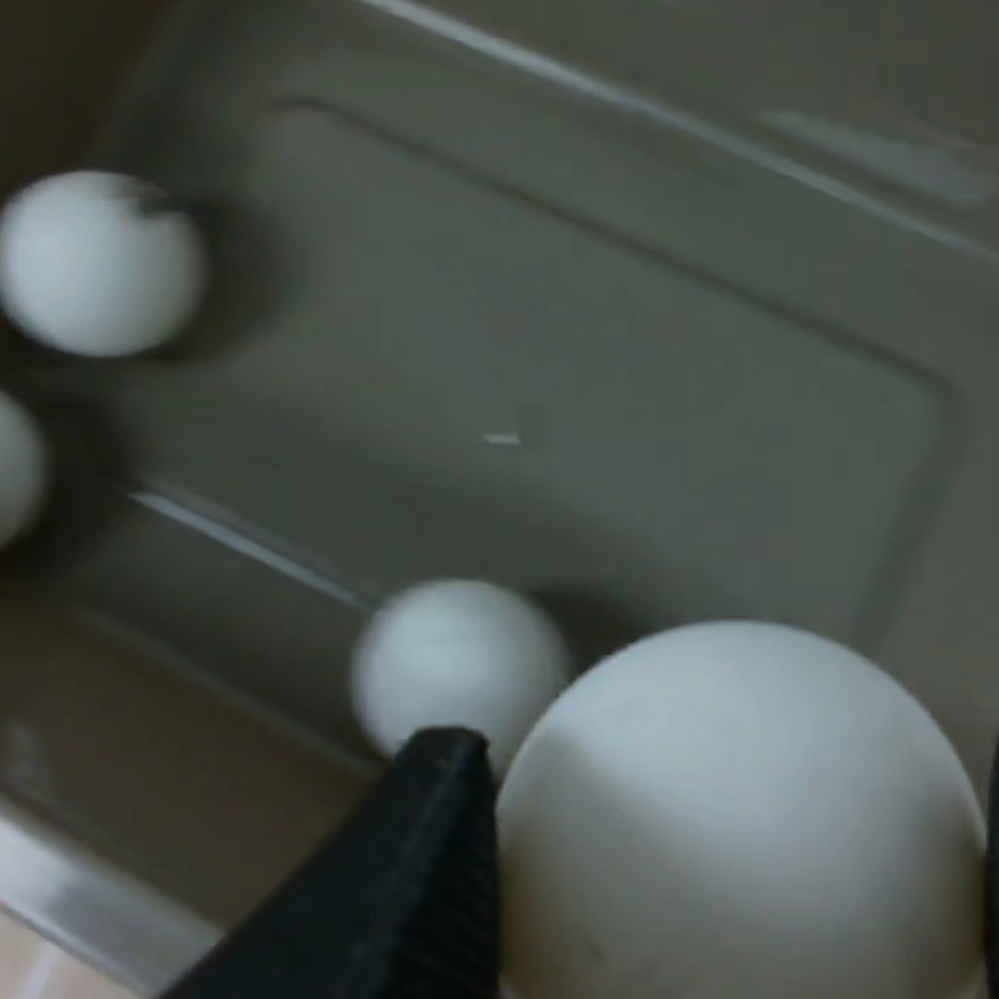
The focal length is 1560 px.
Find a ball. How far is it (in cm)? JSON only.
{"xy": [735, 815], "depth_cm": 10.4}
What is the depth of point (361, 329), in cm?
34.0
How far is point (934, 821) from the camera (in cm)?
11.0
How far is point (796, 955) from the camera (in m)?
0.100
